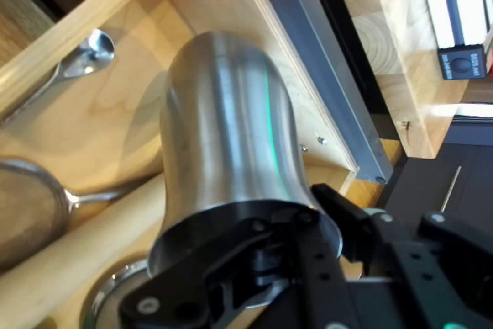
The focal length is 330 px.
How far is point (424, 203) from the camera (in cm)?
156.8
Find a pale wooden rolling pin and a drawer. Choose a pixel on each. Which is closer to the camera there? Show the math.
Pale wooden rolling pin: at (12, 304), depth ~ 20.0 cm
Drawer: at (85, 131), depth ~ 24.5 cm
Comparison: 20.0 < 24.5
Closer to the camera: pale wooden rolling pin
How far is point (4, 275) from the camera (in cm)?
21.1
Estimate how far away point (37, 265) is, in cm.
21.6
